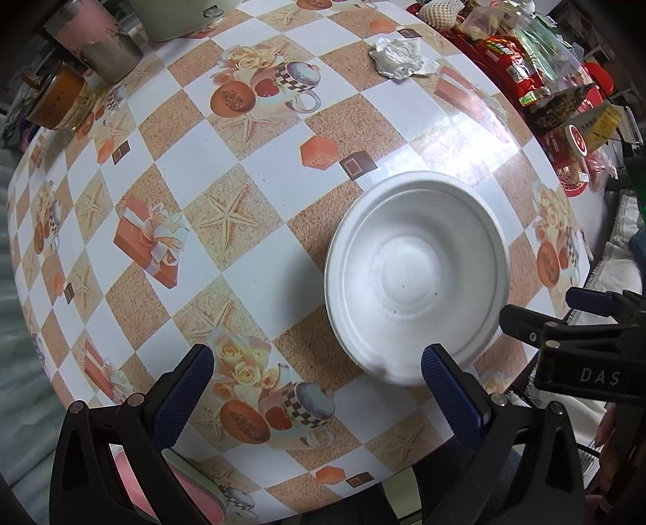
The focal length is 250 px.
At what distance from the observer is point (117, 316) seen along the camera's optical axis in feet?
0.61

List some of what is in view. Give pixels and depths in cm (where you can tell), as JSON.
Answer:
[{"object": "single white bowl", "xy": [416, 279], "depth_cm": 18.0}, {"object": "checked tablecloth", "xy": [259, 202], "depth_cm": 18.6}, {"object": "crumpled tissue", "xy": [400, 59]}, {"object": "jar", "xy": [55, 101]}]

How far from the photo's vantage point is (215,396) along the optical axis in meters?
0.19

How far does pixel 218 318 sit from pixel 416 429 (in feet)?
0.69

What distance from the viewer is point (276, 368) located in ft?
0.63

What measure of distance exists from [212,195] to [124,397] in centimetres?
24.0

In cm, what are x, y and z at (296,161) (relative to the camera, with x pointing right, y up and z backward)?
(-1.7, 9.1, -18.5)

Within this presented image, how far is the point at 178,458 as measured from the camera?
18.5 cm

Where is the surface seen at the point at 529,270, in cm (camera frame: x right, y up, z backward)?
(21.8, 0.4, -18.7)

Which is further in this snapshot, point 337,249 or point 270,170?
point 270,170

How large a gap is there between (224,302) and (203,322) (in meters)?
0.03

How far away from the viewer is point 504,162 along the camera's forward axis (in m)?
0.18

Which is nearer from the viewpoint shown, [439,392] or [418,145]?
[439,392]

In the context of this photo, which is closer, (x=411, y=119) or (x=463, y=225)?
(x=463, y=225)

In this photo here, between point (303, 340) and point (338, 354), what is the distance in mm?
31

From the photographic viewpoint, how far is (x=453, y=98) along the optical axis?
0.587 feet

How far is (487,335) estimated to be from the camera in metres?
0.14

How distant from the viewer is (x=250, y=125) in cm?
18.3
